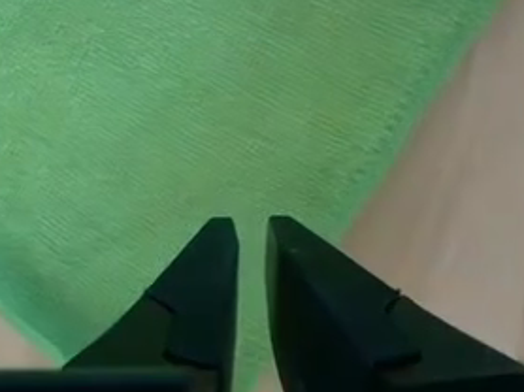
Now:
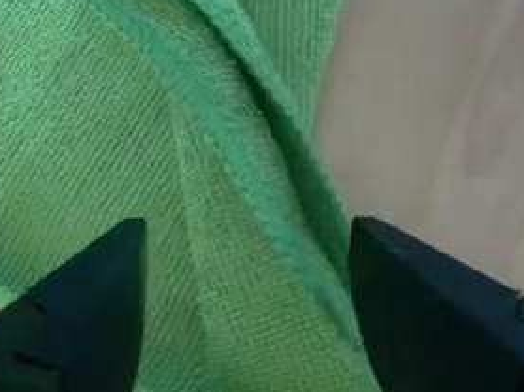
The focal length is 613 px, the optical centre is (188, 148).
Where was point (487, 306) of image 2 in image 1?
on the gripper
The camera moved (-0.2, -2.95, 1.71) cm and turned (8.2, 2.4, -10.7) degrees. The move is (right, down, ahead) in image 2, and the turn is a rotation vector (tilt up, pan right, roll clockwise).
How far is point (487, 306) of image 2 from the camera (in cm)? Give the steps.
Match in image 1: it moves with the camera, so can't triangulate
Depth ≈ 7.1 cm
